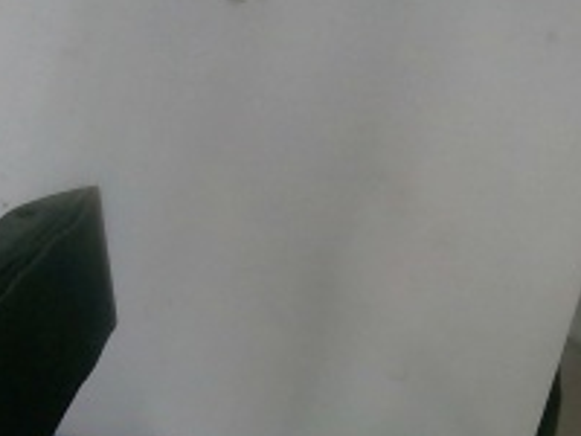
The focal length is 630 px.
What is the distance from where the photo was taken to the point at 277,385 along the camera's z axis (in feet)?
0.860

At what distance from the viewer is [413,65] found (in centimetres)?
24.2

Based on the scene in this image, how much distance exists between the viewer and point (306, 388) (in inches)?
10.29

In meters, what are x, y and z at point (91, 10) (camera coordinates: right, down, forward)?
(-0.078, -0.082, 0.249)

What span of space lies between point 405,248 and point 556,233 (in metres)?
0.060

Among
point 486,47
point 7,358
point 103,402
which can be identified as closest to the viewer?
point 7,358

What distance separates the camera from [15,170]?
0.851 feet

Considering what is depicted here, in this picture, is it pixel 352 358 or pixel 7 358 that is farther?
pixel 352 358

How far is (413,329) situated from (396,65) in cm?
10.6

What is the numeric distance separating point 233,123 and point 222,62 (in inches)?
0.95

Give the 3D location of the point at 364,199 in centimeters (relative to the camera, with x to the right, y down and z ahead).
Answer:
(3.0, -0.8, 25.0)

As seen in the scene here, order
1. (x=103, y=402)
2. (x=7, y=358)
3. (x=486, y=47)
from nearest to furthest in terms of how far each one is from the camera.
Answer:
(x=7, y=358) → (x=486, y=47) → (x=103, y=402)

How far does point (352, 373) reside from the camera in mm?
259

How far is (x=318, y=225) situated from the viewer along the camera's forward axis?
0.253 m

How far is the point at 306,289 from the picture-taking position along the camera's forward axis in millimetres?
256

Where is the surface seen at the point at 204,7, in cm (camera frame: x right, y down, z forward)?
(-3.3, -8.2, 24.5)

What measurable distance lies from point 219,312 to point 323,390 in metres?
0.054

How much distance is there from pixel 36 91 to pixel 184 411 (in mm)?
143

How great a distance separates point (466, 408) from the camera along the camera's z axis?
25.8 centimetres

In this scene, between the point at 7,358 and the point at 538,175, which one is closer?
the point at 7,358

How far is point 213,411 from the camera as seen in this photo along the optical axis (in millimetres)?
266

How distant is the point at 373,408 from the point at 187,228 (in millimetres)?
106

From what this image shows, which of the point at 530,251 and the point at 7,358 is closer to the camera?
the point at 7,358
